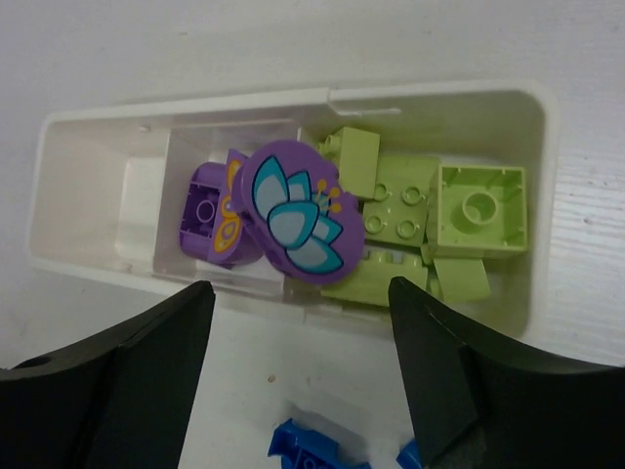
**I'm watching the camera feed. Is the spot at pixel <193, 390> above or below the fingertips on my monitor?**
Below

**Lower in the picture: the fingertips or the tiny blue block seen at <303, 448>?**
The tiny blue block seen at <303, 448>

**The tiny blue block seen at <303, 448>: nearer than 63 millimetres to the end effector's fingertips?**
No

